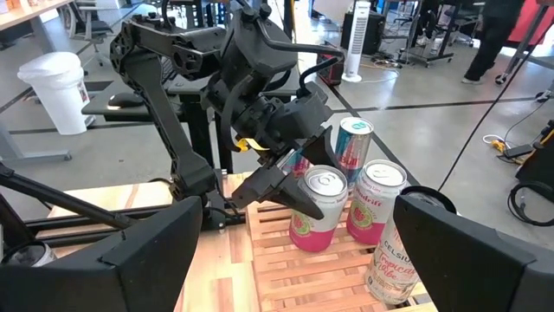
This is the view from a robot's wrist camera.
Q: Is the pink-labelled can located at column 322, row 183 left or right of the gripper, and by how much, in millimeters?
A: It's 50 millimeters to the right.
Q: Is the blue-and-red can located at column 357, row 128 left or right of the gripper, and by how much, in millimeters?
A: It's 120 millimeters to the right.
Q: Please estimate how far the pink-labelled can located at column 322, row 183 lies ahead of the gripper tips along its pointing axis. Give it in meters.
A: Estimated 0.224 meters.
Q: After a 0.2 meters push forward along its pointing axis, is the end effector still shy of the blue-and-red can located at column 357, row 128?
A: Yes.
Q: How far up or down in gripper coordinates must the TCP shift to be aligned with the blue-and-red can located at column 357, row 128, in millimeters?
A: Go 58 millimeters down.
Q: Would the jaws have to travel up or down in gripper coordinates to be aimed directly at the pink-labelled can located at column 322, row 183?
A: It's down in the gripper's frame.
